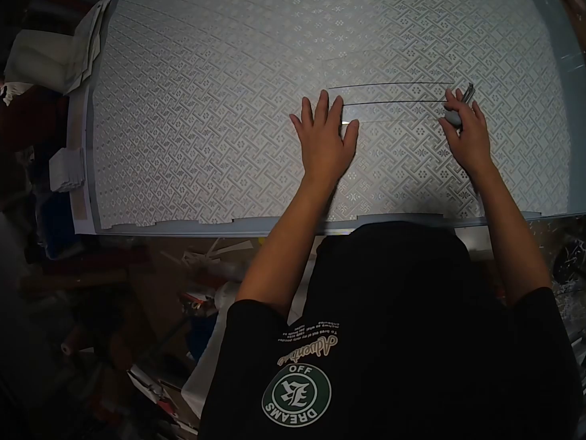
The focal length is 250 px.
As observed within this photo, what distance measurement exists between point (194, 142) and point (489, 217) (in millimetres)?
658

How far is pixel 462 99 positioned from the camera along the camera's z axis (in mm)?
345

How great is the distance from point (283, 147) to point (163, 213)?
0.402 meters

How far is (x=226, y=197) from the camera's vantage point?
0.555 m

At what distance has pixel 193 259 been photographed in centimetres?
183.7

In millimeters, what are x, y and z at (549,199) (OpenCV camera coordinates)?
(598, -39, 333)

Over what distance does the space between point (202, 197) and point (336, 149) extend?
1.134 feet

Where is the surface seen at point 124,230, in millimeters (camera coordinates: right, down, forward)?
(-611, 44, 734)

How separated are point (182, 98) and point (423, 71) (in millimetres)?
573

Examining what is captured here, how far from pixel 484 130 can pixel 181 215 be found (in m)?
0.732

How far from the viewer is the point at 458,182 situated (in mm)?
407

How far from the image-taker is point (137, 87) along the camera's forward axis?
0.577 meters

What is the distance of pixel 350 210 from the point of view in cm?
48.4

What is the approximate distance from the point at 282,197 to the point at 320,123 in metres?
0.174

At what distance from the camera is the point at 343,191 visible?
0.479 m

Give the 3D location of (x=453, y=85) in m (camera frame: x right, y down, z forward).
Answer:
(0.317, -0.273, 0.362)

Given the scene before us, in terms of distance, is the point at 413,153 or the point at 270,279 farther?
the point at 413,153

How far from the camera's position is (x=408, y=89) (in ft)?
1.287

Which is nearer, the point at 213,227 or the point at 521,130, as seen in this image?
the point at 521,130

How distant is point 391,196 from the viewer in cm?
45.5
